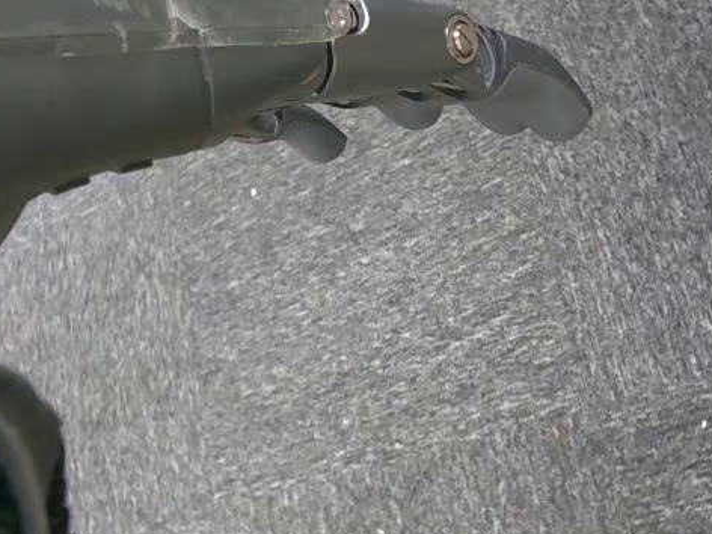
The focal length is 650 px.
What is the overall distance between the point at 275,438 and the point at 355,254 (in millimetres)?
222

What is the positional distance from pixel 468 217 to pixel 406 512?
0.989 ft

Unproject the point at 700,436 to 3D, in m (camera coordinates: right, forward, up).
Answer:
(0.289, 0.511, -0.143)

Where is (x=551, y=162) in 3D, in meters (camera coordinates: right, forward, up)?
(0.198, 0.645, 0.106)

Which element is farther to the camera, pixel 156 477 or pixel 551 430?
pixel 156 477

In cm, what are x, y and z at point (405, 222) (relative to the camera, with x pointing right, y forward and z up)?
(5.5, 71.5, 4.8)

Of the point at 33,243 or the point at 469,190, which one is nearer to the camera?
the point at 469,190

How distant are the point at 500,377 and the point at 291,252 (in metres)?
0.30

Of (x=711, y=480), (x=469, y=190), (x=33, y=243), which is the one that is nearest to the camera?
(x=711, y=480)

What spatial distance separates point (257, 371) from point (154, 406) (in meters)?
0.15

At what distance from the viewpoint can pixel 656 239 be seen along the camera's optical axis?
574 mm

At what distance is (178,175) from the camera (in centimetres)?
92.1

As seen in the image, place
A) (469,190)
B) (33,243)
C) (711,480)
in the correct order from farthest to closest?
(33,243) > (469,190) > (711,480)

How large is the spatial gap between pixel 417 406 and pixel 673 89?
0.40 meters

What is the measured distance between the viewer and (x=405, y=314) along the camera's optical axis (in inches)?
26.79

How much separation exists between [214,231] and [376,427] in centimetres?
34.8

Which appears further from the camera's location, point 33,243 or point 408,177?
point 33,243

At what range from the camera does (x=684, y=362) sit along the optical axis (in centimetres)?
53.3

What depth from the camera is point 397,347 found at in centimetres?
67.4

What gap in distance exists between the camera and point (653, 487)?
51.5 centimetres

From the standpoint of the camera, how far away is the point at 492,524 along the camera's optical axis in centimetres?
57.2

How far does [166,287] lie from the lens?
867 millimetres

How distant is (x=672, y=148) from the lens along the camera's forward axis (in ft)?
1.95
